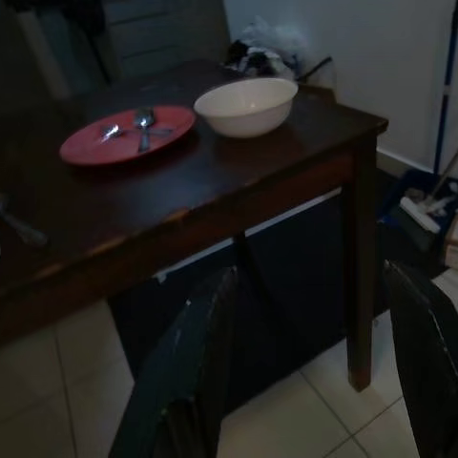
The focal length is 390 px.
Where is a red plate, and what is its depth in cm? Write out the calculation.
Location: (83, 148)
Edge pixels: (60, 152), (194, 118)
Apparent span = sqrt((194 - 60)^2 + (152 - 118)^2) = 138 px
Actual span ≈ 20.4 cm
Distance from the camera = focal length * actual span / apparent span = 390 * 20.4 / 138 = 57.7 cm
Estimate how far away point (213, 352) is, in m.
0.076
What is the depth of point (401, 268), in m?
0.098
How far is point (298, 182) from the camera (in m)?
0.512
